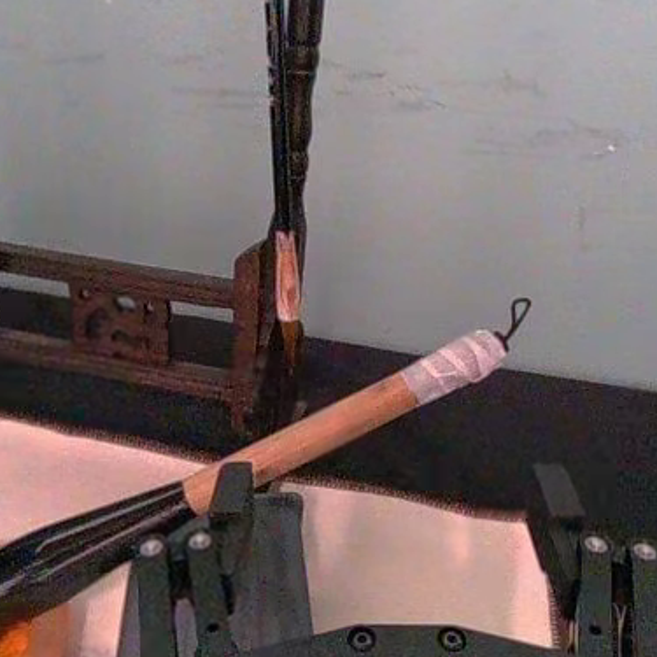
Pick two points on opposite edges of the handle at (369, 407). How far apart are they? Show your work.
Actual size: about 11.4 cm
Edges: (186, 496), (503, 342)
Apparent size = sqrt((503 - 186)^2 + (496 - 342)^2) = 352 px
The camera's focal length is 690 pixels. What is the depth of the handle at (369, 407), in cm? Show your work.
Depth = focal length * actual size / apparent size = 690 * 11.4 / 352 = 22.3 cm
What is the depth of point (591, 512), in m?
0.340
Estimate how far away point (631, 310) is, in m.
0.439
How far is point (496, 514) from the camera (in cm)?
32.8
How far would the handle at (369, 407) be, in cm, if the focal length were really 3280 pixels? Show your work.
Depth = focal length * actual size / apparent size = 3280 * 11.4 / 352 = 106.2 cm
